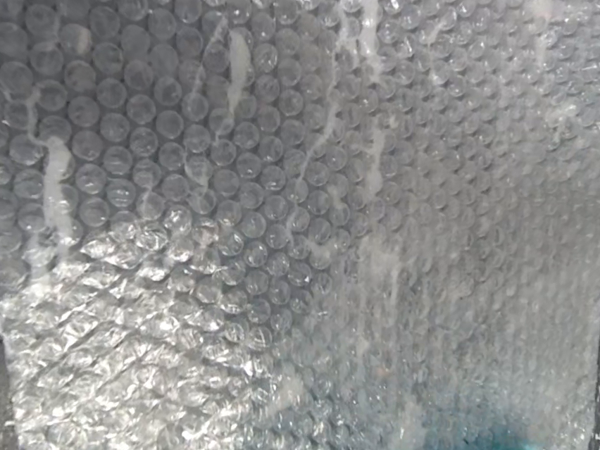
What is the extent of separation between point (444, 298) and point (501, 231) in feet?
0.143

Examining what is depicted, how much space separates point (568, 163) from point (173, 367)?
0.219 metres

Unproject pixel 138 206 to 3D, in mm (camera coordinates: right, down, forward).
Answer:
(-57, -6, 160)

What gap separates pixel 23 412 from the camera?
15.3 cm

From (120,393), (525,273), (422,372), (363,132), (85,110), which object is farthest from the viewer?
(525,273)

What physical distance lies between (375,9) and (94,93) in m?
0.113

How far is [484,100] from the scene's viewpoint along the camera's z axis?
0.224m

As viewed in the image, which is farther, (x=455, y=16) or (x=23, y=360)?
(x=455, y=16)

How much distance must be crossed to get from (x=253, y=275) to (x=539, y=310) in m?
0.168

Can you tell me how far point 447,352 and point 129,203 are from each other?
0.168 meters

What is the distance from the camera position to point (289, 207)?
0.615 ft

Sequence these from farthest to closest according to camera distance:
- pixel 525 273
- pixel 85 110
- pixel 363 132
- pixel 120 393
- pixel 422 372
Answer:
pixel 525 273
pixel 422 372
pixel 363 132
pixel 120 393
pixel 85 110

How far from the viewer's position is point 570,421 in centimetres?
30.0

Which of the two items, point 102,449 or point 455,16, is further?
point 455,16

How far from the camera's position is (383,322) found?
0.722 feet

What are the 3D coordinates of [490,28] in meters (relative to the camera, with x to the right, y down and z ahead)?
(0.083, -0.082, 0.219)

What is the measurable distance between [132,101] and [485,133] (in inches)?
6.27

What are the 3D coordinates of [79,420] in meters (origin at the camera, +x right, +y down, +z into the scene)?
(-0.079, 0.065, 0.163)

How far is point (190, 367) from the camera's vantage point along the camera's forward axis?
179mm

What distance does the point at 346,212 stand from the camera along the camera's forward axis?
0.200 meters

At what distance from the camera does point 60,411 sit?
159mm

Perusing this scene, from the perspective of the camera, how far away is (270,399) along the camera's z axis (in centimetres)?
19.7
